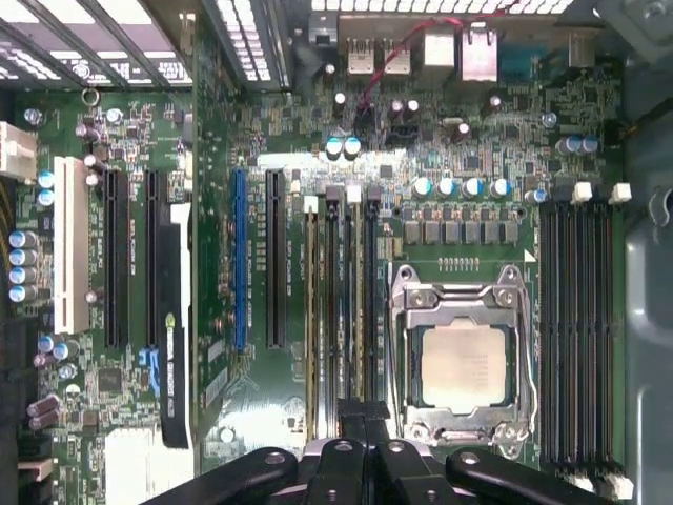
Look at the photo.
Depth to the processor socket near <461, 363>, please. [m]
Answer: Maybe 0.212 metres.
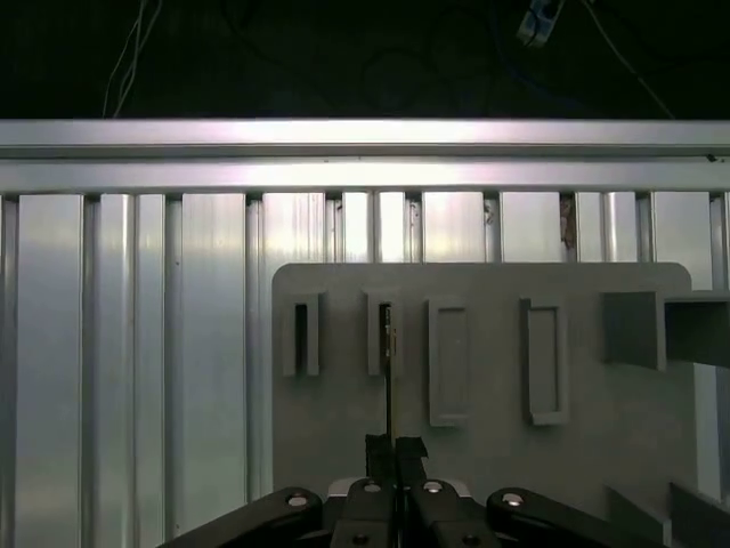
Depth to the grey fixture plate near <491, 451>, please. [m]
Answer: Maybe 0.216 metres.
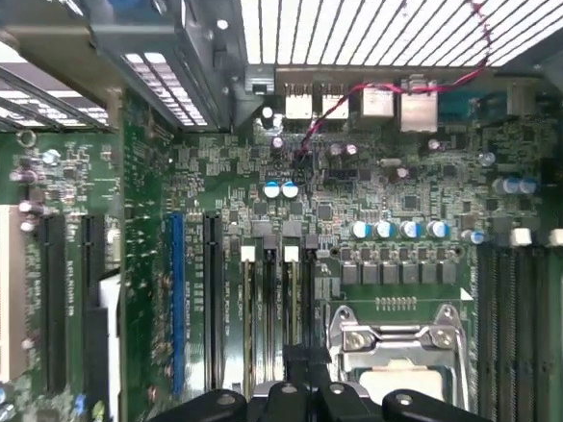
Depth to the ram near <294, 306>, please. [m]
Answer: Maybe 0.197 metres.
